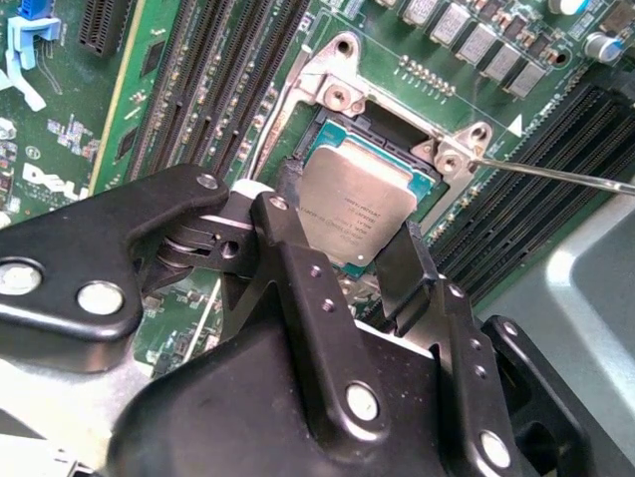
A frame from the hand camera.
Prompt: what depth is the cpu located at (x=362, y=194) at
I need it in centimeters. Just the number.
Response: 14.1

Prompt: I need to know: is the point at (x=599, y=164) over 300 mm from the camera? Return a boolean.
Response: false

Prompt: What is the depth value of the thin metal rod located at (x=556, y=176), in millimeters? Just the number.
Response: 109

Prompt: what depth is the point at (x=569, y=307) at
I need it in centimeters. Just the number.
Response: 15.4

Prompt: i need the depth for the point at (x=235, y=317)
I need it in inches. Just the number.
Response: 4.1

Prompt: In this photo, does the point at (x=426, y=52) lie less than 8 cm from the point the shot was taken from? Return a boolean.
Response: false

